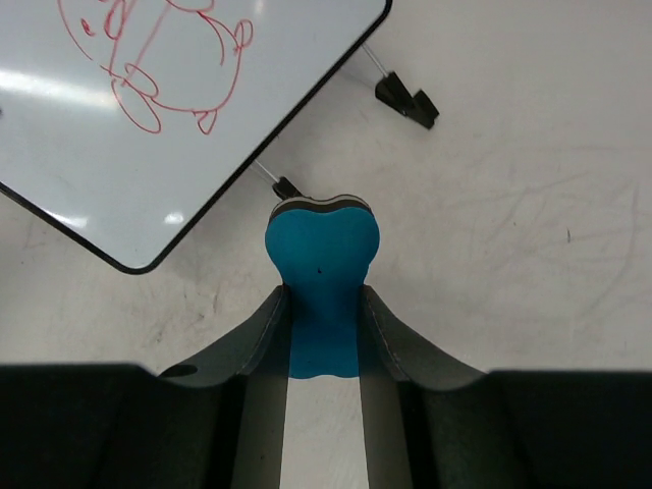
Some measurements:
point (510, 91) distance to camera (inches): 16.0
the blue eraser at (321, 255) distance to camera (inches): 5.4
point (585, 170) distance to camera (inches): 14.6
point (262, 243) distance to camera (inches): 16.2
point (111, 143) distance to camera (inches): 11.0
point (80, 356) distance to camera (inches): 16.5
